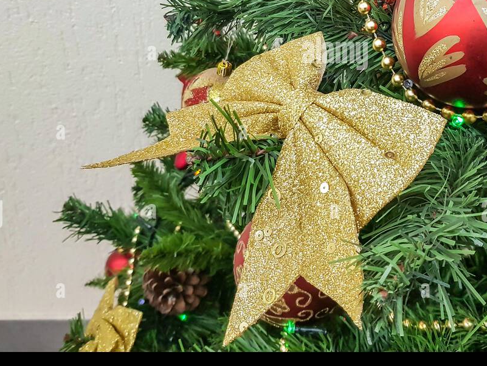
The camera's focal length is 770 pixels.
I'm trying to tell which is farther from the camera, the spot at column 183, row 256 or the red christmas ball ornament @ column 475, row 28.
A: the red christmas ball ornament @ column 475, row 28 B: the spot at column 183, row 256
B

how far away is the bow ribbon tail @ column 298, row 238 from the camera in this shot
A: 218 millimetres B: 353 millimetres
B

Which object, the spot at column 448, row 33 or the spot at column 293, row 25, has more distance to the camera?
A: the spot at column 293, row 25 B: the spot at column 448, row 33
A

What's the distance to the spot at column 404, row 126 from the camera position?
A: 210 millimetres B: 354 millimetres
B

